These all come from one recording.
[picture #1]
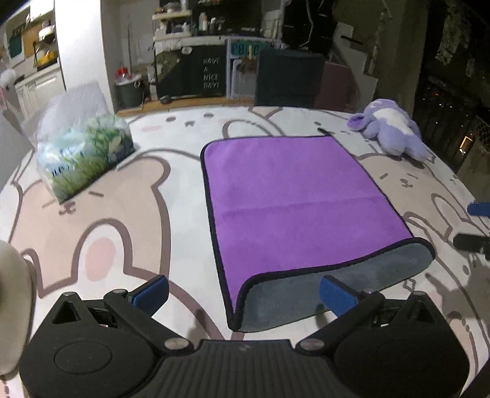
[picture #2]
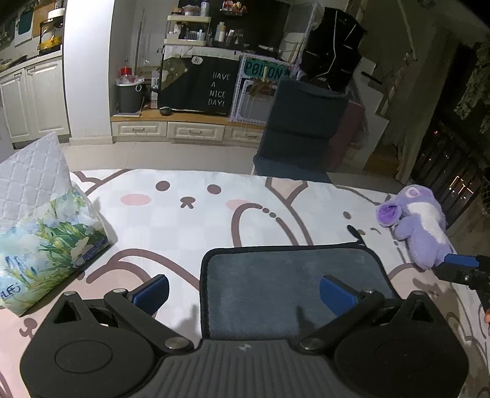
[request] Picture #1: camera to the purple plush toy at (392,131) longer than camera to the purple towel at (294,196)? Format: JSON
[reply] {"value": true}
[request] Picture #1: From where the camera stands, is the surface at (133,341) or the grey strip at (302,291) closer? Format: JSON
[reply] {"value": "surface at (133,341)"}
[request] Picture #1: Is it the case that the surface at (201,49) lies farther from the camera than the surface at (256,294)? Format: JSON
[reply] {"value": true}
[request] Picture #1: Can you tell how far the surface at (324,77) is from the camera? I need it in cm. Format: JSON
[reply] {"value_cm": 163.7}
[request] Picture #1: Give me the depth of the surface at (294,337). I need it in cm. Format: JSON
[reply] {"value_cm": 18.6}
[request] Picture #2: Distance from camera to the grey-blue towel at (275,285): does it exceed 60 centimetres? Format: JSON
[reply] {"value": false}
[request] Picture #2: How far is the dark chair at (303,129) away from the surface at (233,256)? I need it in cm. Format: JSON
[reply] {"value_cm": 92.2}
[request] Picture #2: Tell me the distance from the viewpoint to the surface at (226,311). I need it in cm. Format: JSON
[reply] {"value_cm": 23.9}
